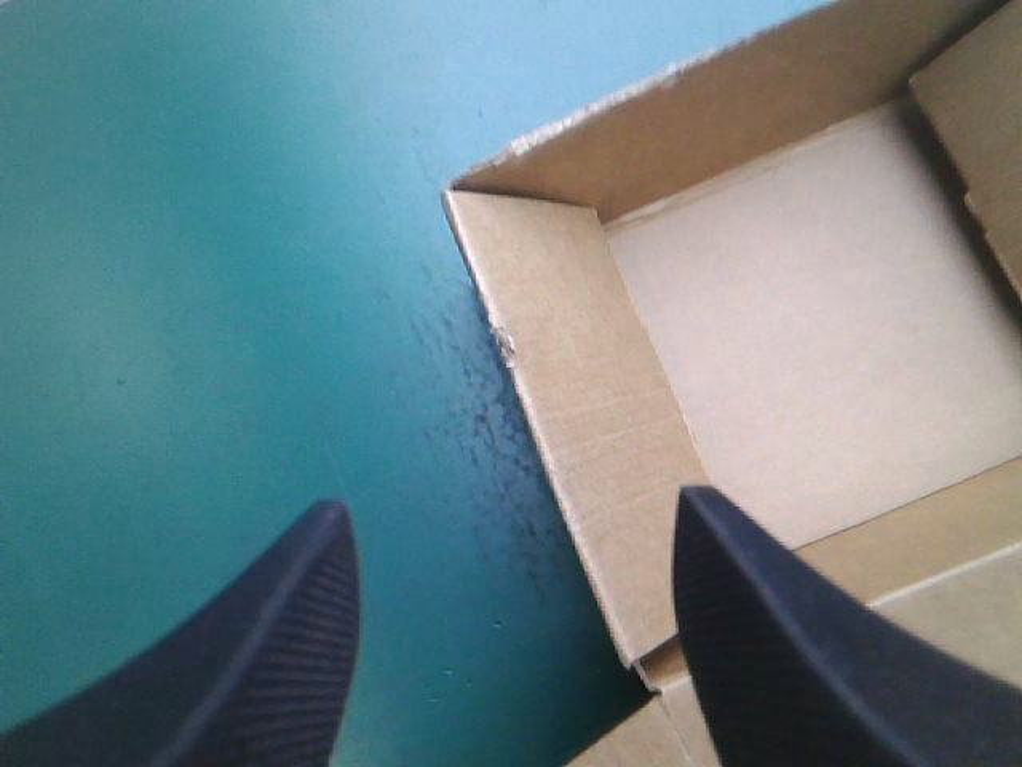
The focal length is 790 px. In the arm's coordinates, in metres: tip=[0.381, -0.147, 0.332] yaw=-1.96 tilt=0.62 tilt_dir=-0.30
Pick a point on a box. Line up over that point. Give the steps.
Box: pixel (746, 270)
Spot straight below the gripper: (547, 549)
Offset right in the image ~ 0.102 m
Offset up in the image ~ 0.130 m
Image right, in the arm's axes = (cos(yaw), sin(yaw)) = (cos(-1.96), sin(-1.96)) = (-0.379, -0.925)
Image up, in the arm's axes = (-sin(yaw), cos(yaw)) = (0.925, -0.379)
Move = offset right * image right + offset up * image up = 0.102 * (-0.379, -0.925) + 0.130 * (0.925, -0.379) = (0.082, -0.144) m
Goal = tip + move = (0.381, -0.147) + (0.082, -0.144) = (0.463, -0.291) m
Distance to move = sqrt(0.082**2 + (-0.144)**2) = 0.166 m
Lined up before the move (within 0.02 m)? 0.166 >= 0.02, so no
